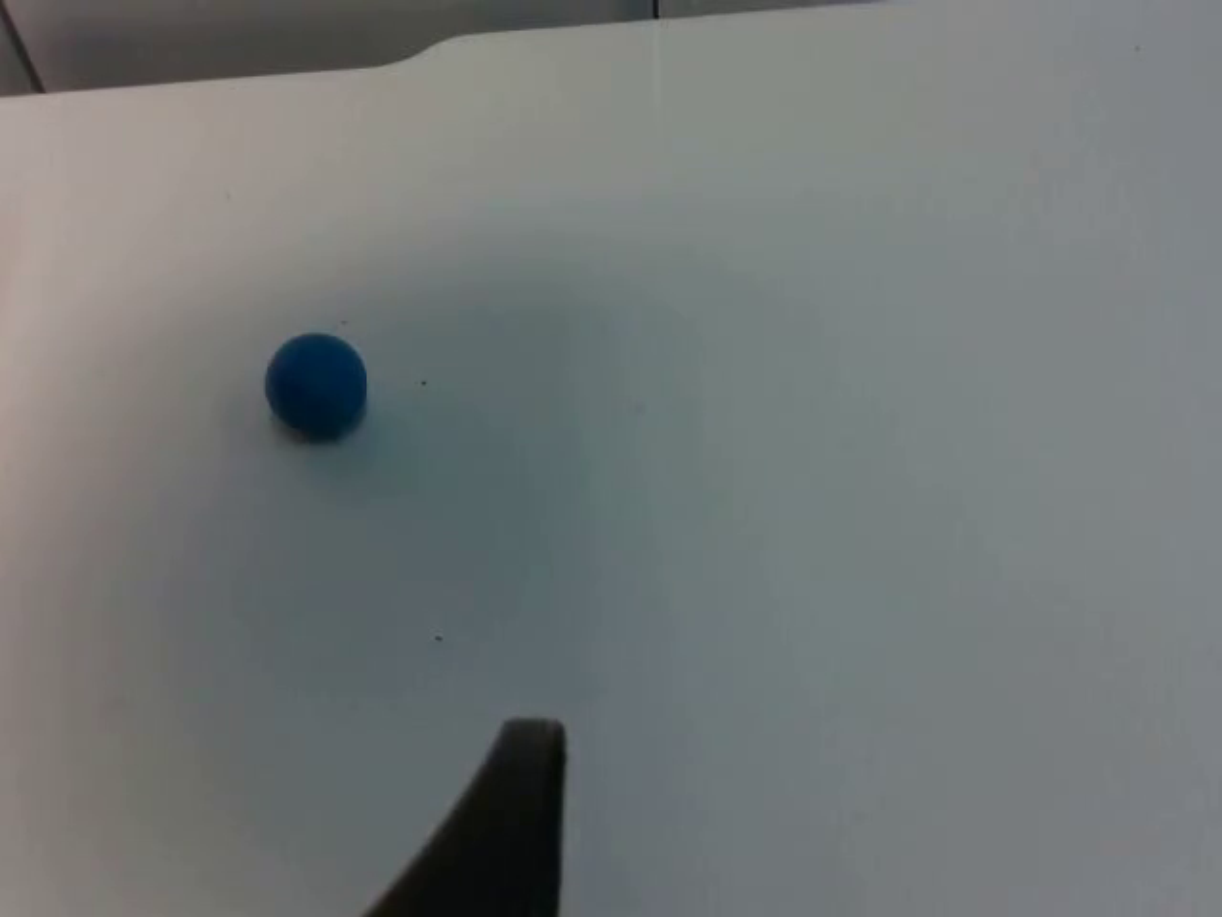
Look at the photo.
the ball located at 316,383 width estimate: 42 millimeters
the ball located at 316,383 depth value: 485 millimeters
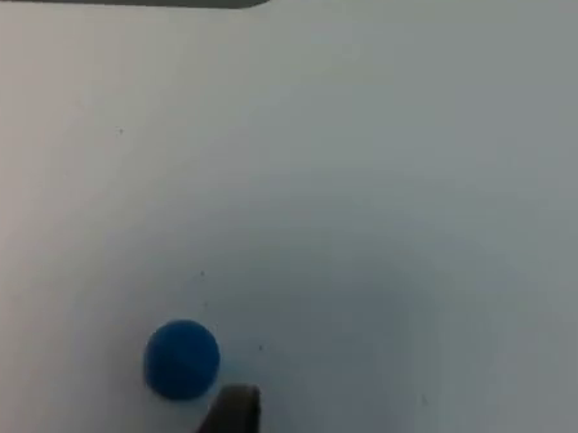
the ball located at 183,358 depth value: 423 millimeters
